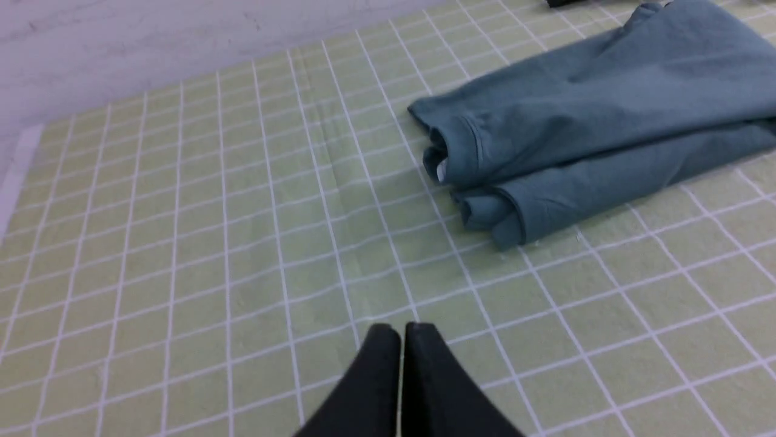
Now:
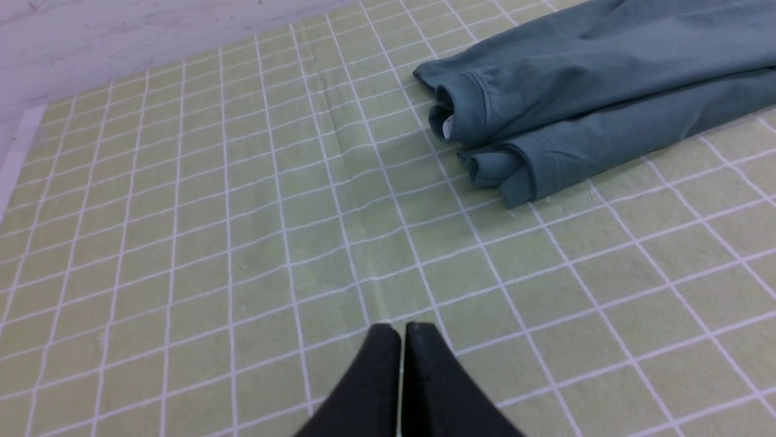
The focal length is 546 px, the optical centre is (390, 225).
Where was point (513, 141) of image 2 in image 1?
[503, 185]
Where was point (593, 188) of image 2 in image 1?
[579, 234]
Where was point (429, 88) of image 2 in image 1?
[423, 125]
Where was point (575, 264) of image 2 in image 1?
[562, 311]
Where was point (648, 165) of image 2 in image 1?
[632, 212]
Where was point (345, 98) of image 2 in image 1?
[341, 131]
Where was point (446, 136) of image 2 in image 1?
[440, 179]
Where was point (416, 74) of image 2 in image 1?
[410, 110]
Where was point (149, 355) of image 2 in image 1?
[148, 391]
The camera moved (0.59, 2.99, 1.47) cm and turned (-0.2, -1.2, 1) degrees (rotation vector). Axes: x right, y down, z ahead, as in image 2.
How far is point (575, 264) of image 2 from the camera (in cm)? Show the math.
Match in image 1: (562, 311)
Lens distortion: small
With the camera's turn undone = (562, 311) rotated by (0.2, 1.2, -1) degrees = (576, 306)
Parallax in y = 306 - 264 = 42 px
Pixels from centre = 306 - 225 = 81 px
Depth = (focal length · move down - pixels from centre · move ahead) / parallax = (546 · 2.99 - 81 · 1.47) / 42 = (1632.54 - 119.07) / 42 = 1513.47 / 42 = 36.0 cm
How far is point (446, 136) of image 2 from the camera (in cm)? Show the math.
Match in image 1: (440, 179)
Lens distortion: small
With the camera's turn undone = (440, 179) rotated by (0.2, 1.2, -1) degrees = (451, 176)
Parallax in y = 176 - 136 = 40 px
Pixels from centre = 176 - 225 = -49 px
Depth = (focal length · move down - pixels from centre · move ahead) / parallax = (546 · 2.99 - (-49) · 1.47) / 40 = (1632.54 - (-72.03)) / 40 = 1704.57 / 40 = 42.6 cm
